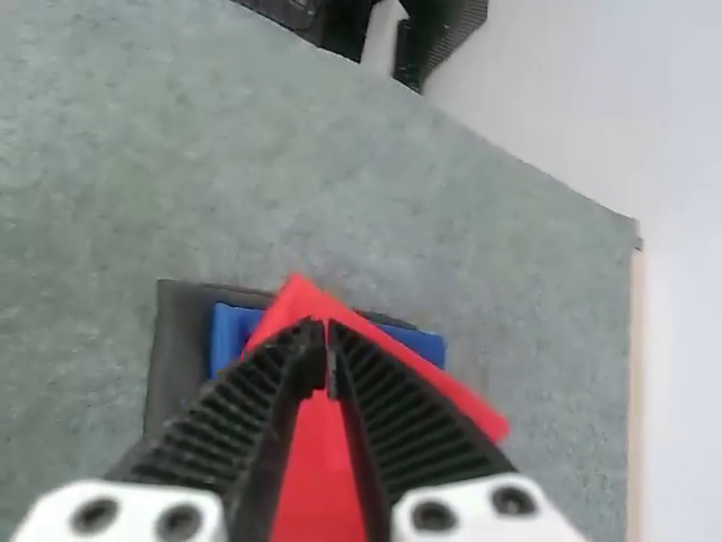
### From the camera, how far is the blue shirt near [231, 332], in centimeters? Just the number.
30

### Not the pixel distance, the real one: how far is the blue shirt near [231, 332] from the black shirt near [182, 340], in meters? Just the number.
0.03

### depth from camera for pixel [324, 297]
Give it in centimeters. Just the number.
30

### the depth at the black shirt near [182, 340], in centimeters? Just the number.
30

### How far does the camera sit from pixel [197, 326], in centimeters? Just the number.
30

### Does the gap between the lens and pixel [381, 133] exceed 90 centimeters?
no

